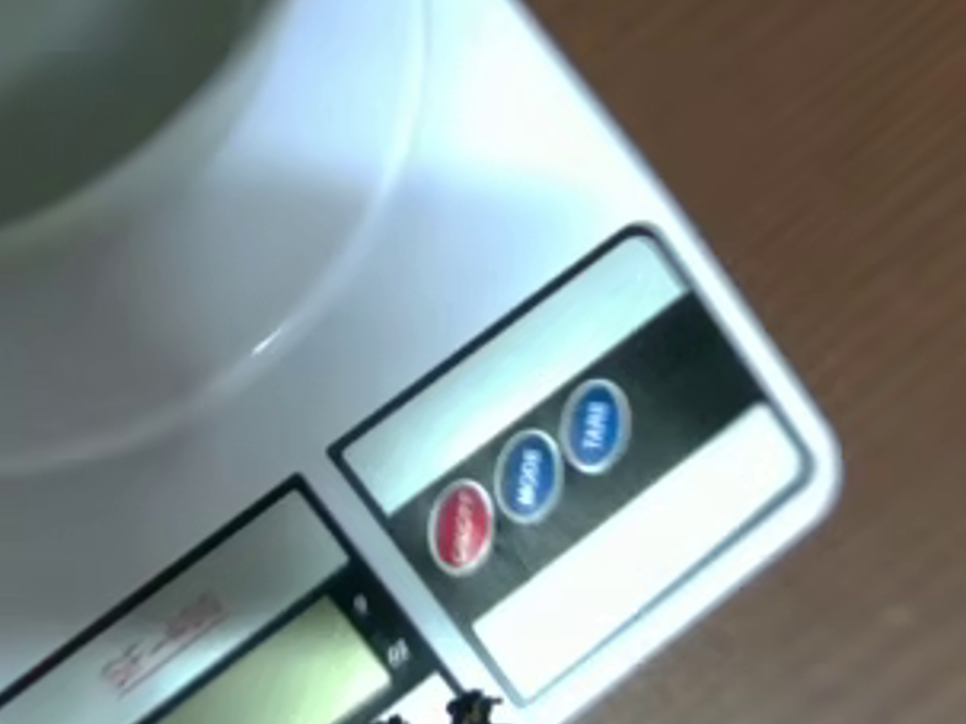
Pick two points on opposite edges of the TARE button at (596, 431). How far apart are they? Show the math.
Actual span ≈ 1.6 cm
Endpoints: (596, 381), (596, 473)
Apparent span = 473 - 381 = 92 px
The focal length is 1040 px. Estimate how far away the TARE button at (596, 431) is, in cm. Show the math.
Distance from the camera = focal length · actual span / apparent span = 1040 · 1.6 / 92 = 18.1 cm
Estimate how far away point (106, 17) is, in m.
0.160
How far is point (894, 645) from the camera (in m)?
0.198
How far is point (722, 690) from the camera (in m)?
0.195
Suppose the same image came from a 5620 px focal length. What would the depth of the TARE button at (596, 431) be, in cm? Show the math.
Distance from the camera = focal length · actual span / apparent span = 5620 · 1.6 / 92 = 97.7 cm
